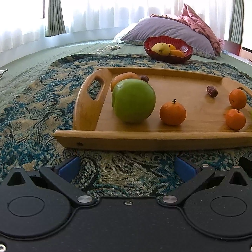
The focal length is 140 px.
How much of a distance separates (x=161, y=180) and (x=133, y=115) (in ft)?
0.267

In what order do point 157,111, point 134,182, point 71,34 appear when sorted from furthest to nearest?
point 71,34 → point 157,111 → point 134,182

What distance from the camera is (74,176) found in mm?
120

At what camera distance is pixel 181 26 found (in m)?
0.799

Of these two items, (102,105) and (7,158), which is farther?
(102,105)

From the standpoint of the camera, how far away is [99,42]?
116.1cm

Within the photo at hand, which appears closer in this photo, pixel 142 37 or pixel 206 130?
pixel 206 130

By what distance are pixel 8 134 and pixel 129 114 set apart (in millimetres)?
200

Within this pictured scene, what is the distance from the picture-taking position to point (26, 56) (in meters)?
1.036

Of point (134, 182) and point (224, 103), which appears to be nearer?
point (134, 182)

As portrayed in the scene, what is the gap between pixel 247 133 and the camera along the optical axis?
0.144 metres

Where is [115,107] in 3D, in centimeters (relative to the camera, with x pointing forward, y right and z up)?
(17.0, -1.3, 2.2)

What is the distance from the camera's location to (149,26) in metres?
0.840

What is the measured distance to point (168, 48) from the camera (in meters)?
0.495

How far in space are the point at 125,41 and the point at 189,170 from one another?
104.3 centimetres

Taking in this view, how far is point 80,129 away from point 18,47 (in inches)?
54.95

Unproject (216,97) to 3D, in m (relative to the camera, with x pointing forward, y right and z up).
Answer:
(0.258, 0.190, 0.058)

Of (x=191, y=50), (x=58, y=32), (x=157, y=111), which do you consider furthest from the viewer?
(x=58, y=32)

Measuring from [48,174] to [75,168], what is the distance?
1.82 inches

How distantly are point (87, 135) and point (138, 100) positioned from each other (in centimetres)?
6.8

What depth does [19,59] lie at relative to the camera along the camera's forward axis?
914 millimetres

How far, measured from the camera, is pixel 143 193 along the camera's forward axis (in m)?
0.122

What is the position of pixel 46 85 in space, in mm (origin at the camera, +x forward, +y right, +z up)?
(329, -211, 105)
